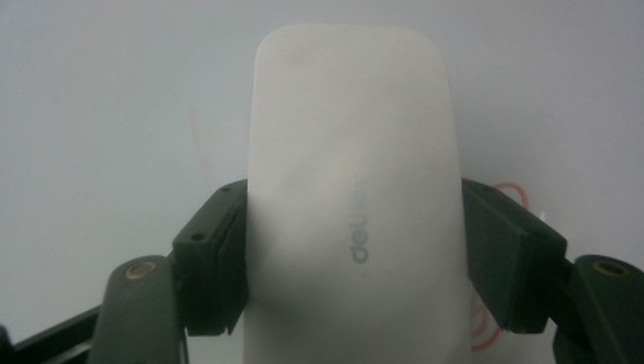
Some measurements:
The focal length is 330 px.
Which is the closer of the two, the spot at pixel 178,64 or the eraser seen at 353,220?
Of the two, the spot at pixel 178,64 and the eraser seen at 353,220, the one nearest the camera is the eraser seen at 353,220.
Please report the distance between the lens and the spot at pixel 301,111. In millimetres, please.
The spot at pixel 301,111 lies at roughly 95mm from the camera.
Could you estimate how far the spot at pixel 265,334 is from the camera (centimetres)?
The range from the camera to the spot at pixel 265,334 is 8.5cm.
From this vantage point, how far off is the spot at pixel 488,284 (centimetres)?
The spot at pixel 488,284 lies at roughly 8.0cm from the camera.
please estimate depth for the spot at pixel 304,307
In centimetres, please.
Measured from the camera, the spot at pixel 304,307 is 8.6cm away.
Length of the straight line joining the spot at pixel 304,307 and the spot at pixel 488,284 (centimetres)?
Measured point to point, the spot at pixel 304,307 and the spot at pixel 488,284 are 4.6cm apart.
